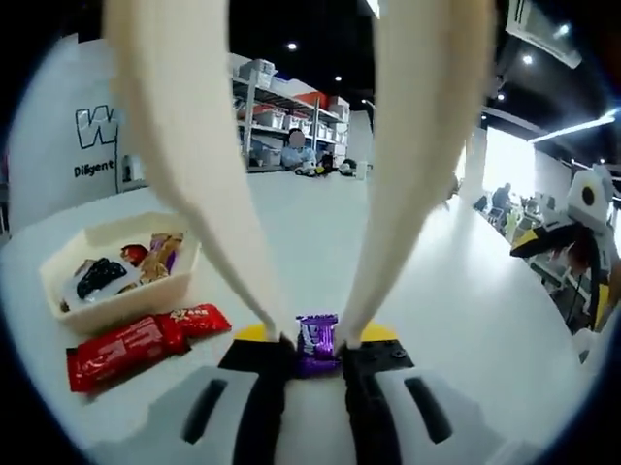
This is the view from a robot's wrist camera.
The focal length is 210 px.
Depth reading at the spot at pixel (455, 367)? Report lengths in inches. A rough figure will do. 3 inches.
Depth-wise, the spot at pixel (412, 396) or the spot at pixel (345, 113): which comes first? The spot at pixel (412, 396).
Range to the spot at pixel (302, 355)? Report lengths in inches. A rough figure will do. 4 inches.
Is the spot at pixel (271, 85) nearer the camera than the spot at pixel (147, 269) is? No.
